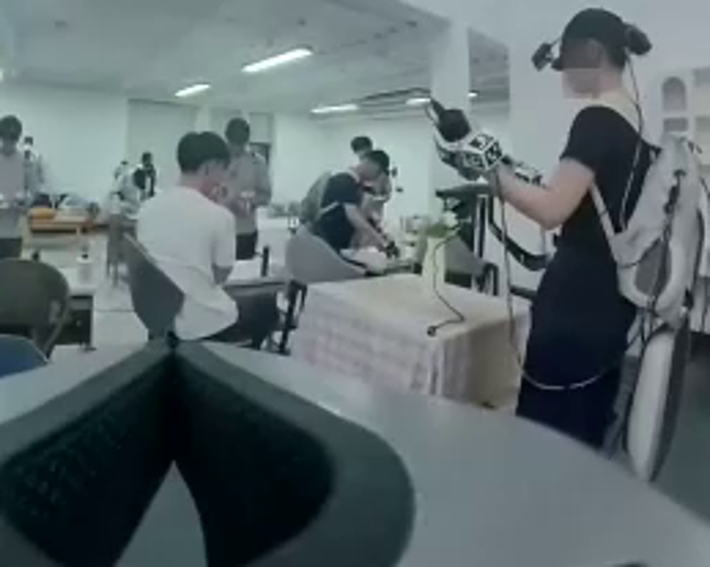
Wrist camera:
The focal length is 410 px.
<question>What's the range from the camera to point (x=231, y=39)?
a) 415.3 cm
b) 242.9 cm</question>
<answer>a</answer>
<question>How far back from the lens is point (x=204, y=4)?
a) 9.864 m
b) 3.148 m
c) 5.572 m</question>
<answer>b</answer>
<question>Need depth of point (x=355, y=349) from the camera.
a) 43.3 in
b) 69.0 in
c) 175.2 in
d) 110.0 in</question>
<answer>b</answer>
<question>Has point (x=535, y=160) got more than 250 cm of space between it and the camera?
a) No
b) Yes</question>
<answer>b</answer>
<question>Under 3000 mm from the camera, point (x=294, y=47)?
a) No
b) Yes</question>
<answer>a</answer>
